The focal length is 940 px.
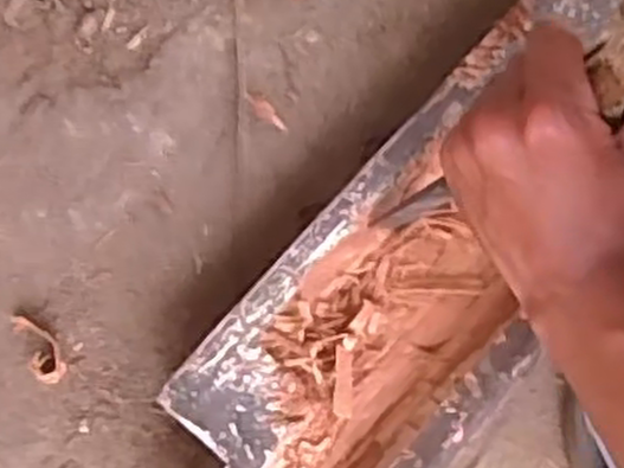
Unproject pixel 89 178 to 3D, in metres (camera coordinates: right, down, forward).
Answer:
(-0.136, -0.034, 0.574)

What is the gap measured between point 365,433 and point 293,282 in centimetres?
8.7

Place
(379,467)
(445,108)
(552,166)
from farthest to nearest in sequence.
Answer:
(445,108) → (379,467) → (552,166)

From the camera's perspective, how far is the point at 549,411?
0.531m

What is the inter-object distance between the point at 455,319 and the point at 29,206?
0.265m

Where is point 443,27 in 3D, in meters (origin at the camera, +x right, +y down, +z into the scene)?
(0.085, -0.133, 0.606)

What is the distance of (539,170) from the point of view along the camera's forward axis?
38.3cm

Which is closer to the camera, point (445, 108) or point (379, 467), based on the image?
point (379, 467)

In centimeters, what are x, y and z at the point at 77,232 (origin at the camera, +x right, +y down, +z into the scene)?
(-14.1, -0.1, 56.6)

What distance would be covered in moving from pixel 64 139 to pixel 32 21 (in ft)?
0.330

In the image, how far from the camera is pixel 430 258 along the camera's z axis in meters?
0.519

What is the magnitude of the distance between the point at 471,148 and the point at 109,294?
0.842 feet

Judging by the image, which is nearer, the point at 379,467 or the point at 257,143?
the point at 379,467

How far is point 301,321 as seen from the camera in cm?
49.1

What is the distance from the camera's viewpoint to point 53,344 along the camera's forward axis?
53.7 centimetres

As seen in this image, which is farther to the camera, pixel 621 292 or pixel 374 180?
pixel 374 180

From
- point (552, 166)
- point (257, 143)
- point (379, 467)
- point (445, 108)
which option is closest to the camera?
point (552, 166)

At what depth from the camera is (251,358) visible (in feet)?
1.585

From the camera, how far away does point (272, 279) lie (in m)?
0.496

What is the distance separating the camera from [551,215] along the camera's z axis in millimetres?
397

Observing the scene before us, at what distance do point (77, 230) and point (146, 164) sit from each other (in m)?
0.058

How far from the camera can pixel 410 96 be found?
23.52 inches

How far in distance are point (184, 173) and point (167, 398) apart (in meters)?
0.157
